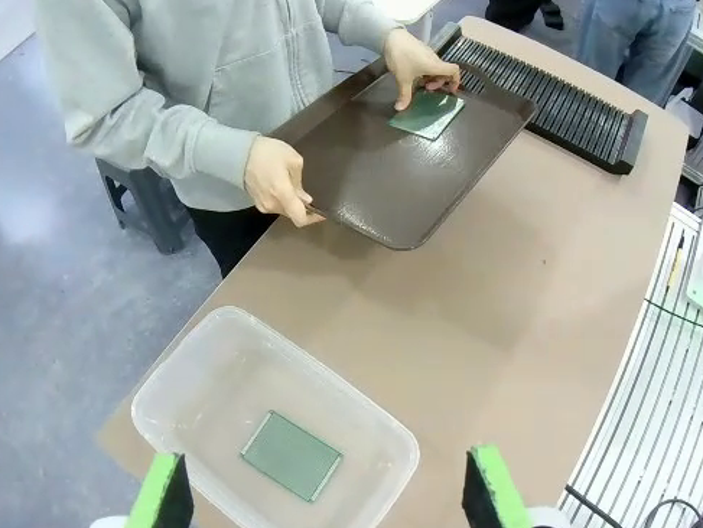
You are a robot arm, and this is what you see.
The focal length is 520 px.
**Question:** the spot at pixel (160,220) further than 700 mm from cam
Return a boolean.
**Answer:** True

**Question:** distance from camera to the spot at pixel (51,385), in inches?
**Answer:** I'd estimate 61.9 in.

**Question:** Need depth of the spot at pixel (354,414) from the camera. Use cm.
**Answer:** Roughly 65.3 cm.

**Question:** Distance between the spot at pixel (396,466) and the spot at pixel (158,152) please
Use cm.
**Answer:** Straight line: 49.7 cm.

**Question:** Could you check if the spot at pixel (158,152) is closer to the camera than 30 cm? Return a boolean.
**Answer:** False

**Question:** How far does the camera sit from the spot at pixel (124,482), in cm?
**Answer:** It's roughly 143.0 cm from the lens.

